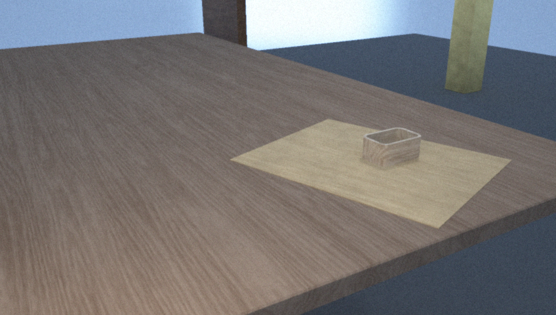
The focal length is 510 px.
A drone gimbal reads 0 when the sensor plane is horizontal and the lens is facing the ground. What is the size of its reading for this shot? 68°
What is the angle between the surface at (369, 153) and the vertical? 0°
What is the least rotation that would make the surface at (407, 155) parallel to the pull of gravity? 0°
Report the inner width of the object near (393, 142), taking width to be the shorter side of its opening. 4.8 cm
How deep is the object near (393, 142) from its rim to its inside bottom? 3.1 cm
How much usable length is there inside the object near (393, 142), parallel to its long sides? 7.6 cm
